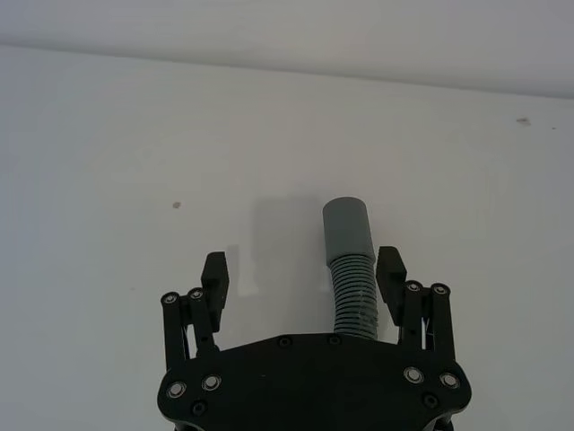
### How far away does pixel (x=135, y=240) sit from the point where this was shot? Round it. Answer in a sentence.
The photo places pixel (x=135, y=240) at a depth of 24 centimeters.

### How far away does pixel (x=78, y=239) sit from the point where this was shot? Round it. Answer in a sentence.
The photo places pixel (x=78, y=239) at a depth of 24 centimeters.

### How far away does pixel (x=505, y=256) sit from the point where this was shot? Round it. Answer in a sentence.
The photo places pixel (x=505, y=256) at a depth of 21 centimeters.

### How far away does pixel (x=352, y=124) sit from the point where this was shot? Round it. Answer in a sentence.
The photo places pixel (x=352, y=124) at a depth of 27 centimeters.

